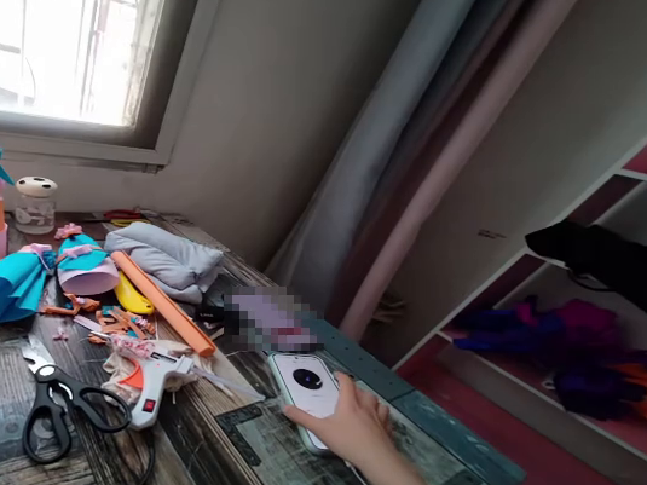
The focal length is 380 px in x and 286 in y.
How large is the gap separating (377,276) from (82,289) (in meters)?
0.74

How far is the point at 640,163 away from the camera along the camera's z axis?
928 mm

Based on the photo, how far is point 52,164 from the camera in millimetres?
630

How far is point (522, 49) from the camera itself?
0.89 m

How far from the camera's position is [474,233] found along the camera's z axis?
1.32 m

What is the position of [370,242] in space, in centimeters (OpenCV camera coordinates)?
(9.5, 0.3, 103.4)

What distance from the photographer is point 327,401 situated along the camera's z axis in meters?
0.45

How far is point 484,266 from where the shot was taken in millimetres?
1308

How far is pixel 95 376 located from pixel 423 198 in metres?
0.82

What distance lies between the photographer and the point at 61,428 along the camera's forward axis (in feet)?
0.86

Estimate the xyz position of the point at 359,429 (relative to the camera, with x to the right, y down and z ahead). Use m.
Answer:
(0.031, 0.237, 0.381)

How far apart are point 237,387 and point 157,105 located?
0.70m

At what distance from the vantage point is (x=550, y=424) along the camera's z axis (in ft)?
3.91

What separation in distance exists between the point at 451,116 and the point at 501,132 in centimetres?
32.0

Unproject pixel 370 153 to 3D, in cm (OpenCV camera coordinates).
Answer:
(8.0, -24.8, 92.1)

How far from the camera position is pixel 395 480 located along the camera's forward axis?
0.34 meters
